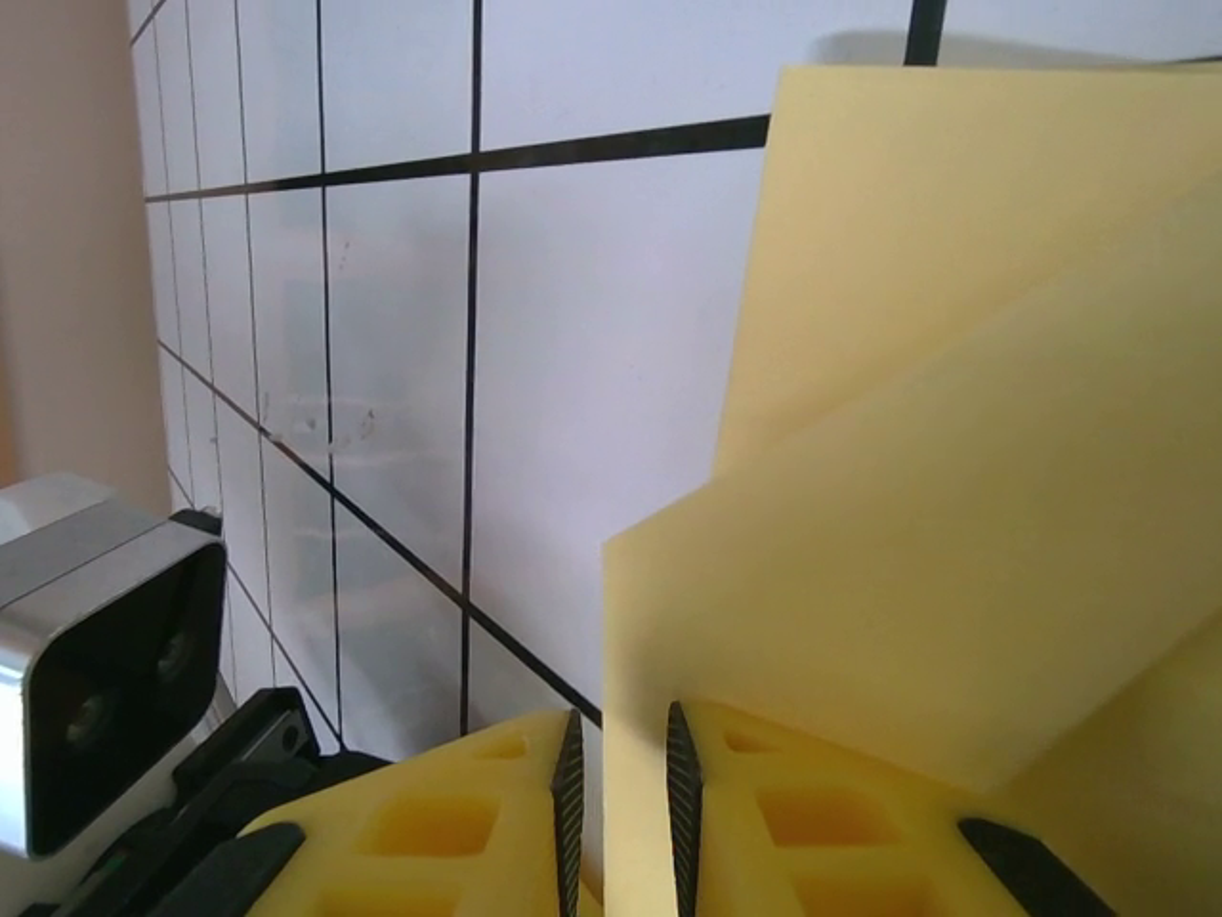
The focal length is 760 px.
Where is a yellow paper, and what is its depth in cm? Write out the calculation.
Location: (940, 574)
Endpoints: (835, 413), (1039, 752)
Size in pixels = √((1039 - 835)² + (752 - 413)²) = 396 px
Physical size ≈ 3.5 cm
Depth = focal length × physical size / size in pixels = 760 × 3.5 / 396 = 6.7 cm
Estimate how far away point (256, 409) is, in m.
0.336
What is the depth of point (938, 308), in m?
0.073
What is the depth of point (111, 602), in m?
0.111
